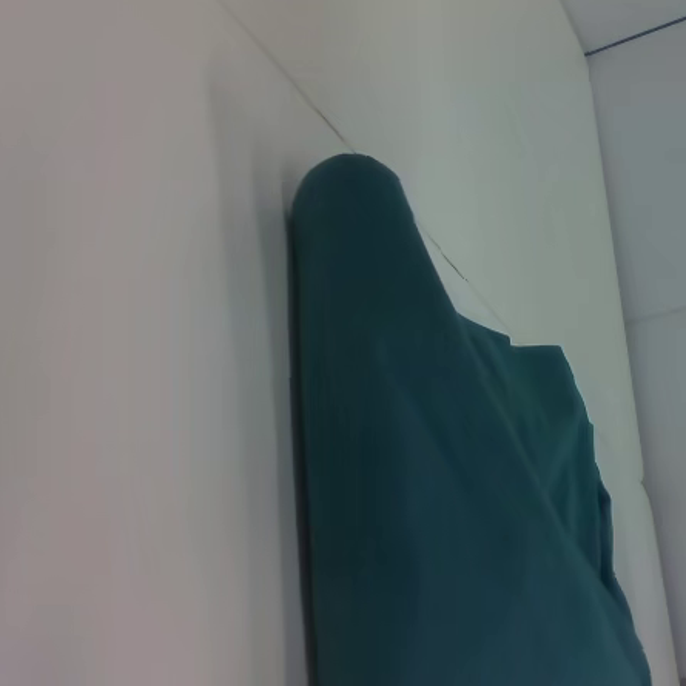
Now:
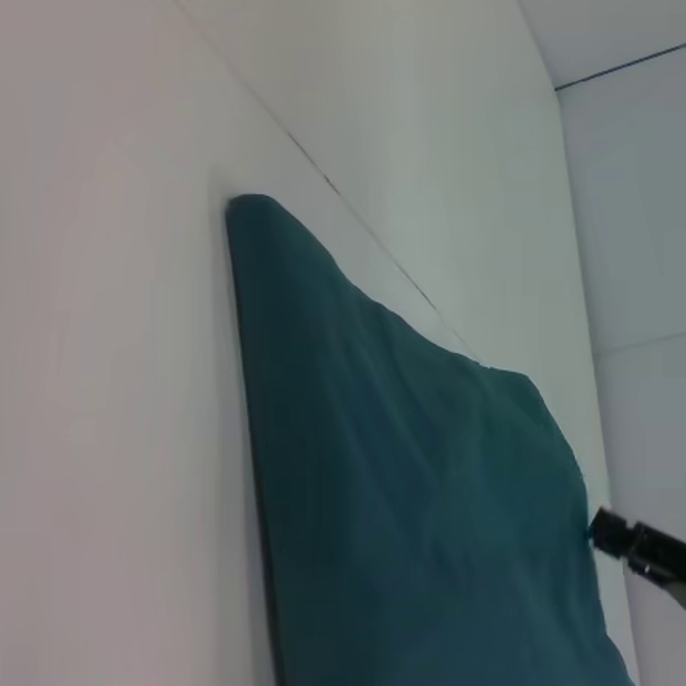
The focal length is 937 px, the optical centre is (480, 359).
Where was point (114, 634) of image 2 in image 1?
[164, 600]
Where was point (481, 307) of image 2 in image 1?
[512, 279]
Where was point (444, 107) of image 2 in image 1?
[473, 78]
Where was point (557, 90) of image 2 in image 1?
[586, 55]
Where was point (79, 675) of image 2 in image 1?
[132, 639]
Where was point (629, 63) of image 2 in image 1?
[660, 27]
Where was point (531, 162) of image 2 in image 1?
[560, 131]
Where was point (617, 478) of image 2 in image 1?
[650, 446]
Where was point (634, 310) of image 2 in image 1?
[666, 278]
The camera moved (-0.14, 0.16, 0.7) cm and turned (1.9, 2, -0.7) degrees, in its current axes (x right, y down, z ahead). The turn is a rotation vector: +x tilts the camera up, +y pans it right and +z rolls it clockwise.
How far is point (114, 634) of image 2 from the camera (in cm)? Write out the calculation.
In image 1: (164, 600)
Lens distortion: small
Corrected for the turn = (164, 600) rotated by (-1.9, -2, 0.7) degrees = (121, 633)
Parallax in x = 121 - 114 = 7 px, too small to triangulate
Depth ≈ 25.4 cm
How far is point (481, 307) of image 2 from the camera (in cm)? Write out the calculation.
In image 1: (512, 279)
Lens distortion: small
Corrected for the turn = (512, 279) rotated by (-1.9, -2, 0.7) degrees = (480, 310)
Parallax in y = 310 - 307 = 3 px, too small to triangulate
Depth ≈ 66.2 cm
